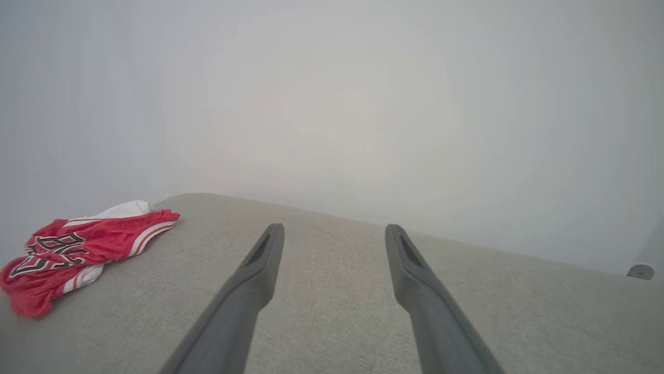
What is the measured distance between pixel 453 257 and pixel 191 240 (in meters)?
0.397

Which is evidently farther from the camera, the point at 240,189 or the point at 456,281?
the point at 240,189

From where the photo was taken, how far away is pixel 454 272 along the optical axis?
32.2 cm

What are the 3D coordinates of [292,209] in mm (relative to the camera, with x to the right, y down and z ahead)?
(-73, 43, 500)

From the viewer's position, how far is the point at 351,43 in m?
0.483

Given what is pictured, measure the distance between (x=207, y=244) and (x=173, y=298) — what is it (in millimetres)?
102

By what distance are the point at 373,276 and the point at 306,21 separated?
487 mm

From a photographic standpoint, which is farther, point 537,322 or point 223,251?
point 223,251

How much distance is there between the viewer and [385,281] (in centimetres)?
30.9

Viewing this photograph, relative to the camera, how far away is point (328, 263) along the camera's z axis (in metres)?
0.342

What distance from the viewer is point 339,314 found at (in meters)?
0.270

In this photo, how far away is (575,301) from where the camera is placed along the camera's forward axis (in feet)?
0.916

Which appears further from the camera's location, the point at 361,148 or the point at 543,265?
the point at 361,148

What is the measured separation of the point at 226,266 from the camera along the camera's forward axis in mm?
345

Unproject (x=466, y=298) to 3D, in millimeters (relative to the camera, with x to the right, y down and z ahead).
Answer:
(153, 125, 283)

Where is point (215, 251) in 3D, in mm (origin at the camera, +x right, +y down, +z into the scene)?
(-169, 95, 375)

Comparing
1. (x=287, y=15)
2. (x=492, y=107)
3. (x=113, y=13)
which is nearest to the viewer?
(x=492, y=107)

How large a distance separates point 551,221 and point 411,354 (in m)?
0.424

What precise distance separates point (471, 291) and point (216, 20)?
2.368 feet

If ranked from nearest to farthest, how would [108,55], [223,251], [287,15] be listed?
[223,251] < [287,15] < [108,55]

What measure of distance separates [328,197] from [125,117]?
74.7 cm

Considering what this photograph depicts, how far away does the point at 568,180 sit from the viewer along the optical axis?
42.8 cm

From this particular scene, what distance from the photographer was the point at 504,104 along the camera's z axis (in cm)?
42.3
